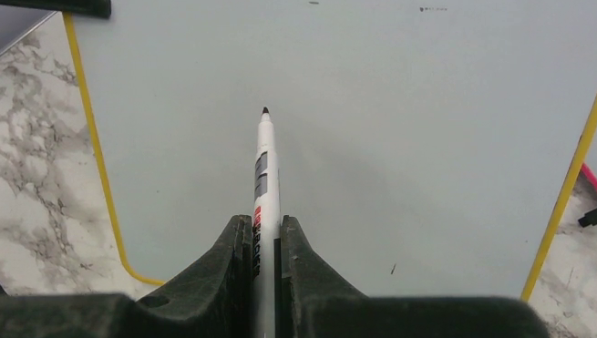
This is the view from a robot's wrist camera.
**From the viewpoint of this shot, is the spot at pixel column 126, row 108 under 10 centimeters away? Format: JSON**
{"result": false}

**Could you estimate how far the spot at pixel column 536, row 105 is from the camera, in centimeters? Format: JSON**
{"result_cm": 23.4}

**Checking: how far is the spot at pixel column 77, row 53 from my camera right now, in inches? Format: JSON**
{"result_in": 10.9}

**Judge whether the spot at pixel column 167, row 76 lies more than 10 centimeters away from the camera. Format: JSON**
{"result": true}

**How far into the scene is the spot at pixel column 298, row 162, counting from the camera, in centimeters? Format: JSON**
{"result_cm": 28.5}

